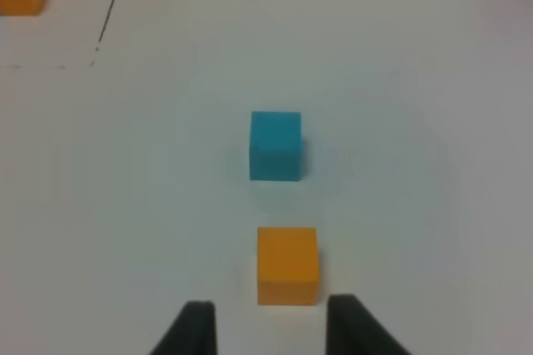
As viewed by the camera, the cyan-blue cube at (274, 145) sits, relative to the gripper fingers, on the right.
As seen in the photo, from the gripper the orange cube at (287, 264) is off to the right.
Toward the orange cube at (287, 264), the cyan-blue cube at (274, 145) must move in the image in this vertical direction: down.
